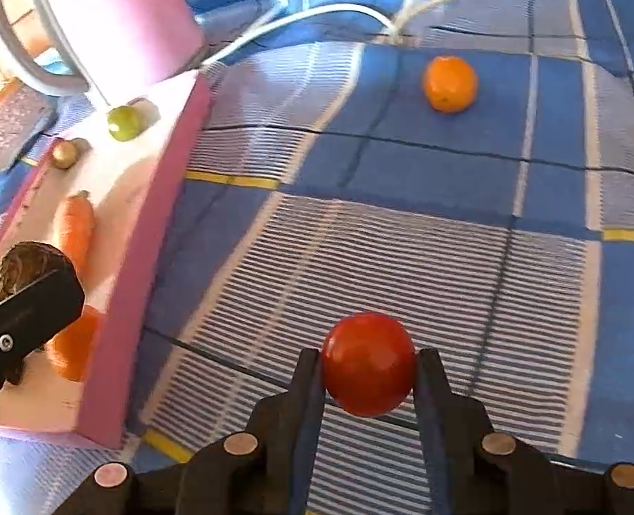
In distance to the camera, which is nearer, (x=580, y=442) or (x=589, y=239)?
(x=580, y=442)

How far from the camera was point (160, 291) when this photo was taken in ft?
0.75

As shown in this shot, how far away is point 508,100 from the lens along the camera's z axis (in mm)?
242

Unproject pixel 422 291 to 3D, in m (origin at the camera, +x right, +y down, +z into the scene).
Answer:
(0.046, 0.015, 0.185)

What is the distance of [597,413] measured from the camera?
126mm

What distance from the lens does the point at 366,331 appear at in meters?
0.11

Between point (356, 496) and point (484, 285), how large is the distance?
0.335 ft

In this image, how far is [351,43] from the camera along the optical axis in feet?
1.01

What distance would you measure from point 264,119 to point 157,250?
121mm

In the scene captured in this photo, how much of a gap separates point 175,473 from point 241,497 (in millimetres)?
15

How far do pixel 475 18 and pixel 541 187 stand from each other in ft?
0.66

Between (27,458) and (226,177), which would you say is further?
(226,177)

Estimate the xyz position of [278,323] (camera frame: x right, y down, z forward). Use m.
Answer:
(-0.018, 0.030, 0.195)

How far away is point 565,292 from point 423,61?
0.20m

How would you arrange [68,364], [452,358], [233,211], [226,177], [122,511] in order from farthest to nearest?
[226,177]
[233,211]
[68,364]
[452,358]
[122,511]

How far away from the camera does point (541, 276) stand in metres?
0.17

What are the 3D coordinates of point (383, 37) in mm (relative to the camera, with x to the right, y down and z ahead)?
(54, -190, 336)

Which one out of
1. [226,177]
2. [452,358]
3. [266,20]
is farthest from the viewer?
[266,20]

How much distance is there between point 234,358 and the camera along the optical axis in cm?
19.0

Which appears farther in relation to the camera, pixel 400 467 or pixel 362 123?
pixel 362 123

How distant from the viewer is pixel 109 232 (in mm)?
279

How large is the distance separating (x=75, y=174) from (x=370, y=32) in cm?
30.3

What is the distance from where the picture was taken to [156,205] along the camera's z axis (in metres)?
0.25
